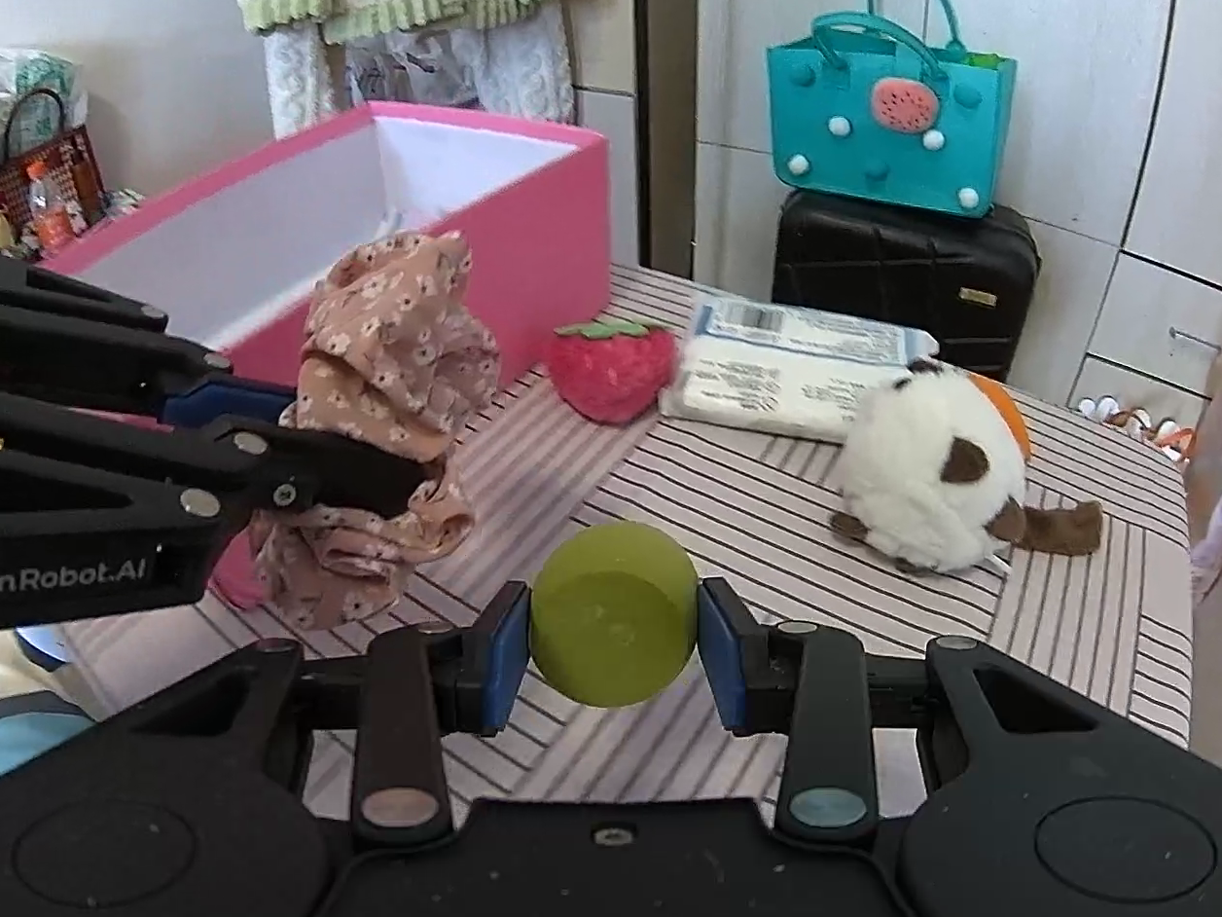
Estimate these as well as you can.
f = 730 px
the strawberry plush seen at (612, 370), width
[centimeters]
about 6.1 cm
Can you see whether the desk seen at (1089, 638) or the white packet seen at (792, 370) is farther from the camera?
the white packet
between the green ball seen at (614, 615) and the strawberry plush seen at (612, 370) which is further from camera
the strawberry plush
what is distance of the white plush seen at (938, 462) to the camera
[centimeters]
about 23.6 cm
